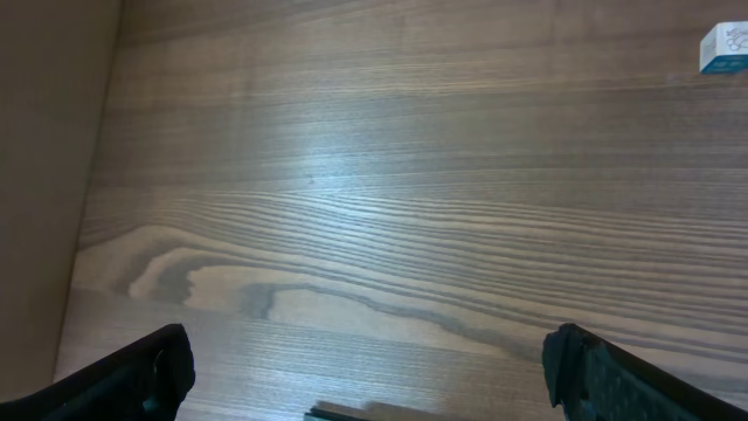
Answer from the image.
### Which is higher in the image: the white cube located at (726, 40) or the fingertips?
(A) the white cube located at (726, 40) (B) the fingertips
(A)

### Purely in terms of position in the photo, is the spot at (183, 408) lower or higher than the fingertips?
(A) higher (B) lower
(B)

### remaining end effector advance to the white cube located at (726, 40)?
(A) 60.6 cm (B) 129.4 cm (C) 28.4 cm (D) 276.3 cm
(C)

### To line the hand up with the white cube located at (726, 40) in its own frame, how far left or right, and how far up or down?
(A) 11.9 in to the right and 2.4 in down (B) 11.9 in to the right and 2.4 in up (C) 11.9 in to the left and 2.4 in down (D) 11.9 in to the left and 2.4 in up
(B)

